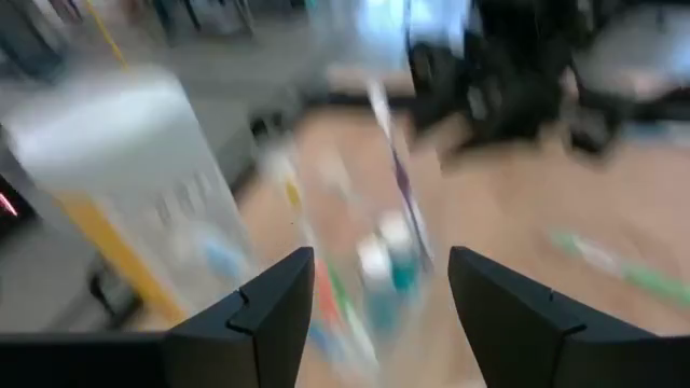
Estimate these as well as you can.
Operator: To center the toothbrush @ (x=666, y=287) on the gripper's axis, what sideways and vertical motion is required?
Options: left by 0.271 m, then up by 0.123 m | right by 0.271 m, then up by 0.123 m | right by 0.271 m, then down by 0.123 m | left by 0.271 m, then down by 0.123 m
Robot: right by 0.271 m, then down by 0.123 m
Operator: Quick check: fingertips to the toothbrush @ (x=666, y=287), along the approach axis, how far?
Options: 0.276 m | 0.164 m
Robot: 0.164 m
